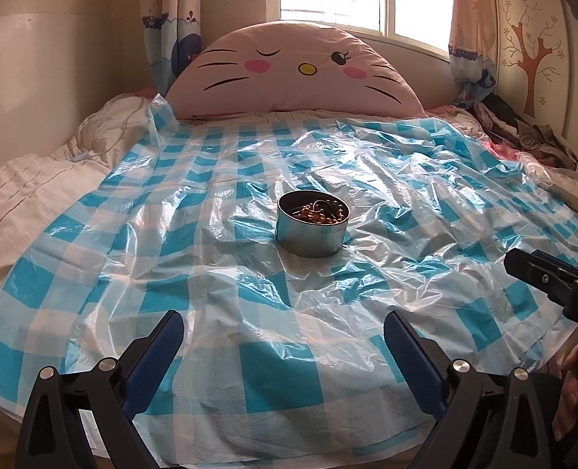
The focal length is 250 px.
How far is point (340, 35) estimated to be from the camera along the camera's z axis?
0.825 m

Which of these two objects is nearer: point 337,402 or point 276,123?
point 337,402

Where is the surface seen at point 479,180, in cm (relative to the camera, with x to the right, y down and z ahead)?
(49.3, -14.3, 49.4)

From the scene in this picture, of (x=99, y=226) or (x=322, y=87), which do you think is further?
(x=322, y=87)

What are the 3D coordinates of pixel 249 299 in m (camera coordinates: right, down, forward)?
(-0.038, 0.062, 0.231)

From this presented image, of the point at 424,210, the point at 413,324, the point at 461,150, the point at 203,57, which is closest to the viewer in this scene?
the point at 413,324

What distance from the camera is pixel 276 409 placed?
0.145 metres

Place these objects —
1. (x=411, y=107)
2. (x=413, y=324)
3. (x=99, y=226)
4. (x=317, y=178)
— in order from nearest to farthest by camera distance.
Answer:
(x=413, y=324) → (x=99, y=226) → (x=317, y=178) → (x=411, y=107)

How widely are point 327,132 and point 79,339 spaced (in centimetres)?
80.6

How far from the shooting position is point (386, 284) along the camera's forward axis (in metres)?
0.263

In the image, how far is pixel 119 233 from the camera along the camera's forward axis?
30.7 centimetres

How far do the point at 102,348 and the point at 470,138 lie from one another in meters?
0.943

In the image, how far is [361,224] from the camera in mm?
368

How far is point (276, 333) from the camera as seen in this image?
19.4 cm

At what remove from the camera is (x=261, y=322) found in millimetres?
204

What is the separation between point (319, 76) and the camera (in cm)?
83.7

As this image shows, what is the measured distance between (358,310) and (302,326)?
0.063 m

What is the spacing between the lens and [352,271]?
0.936ft

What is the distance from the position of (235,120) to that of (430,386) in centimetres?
98.1

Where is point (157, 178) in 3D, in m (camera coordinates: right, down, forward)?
(-0.290, -0.127, 0.488)

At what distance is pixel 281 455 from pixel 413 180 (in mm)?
528

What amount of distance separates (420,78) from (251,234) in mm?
1388

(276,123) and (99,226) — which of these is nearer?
(99,226)
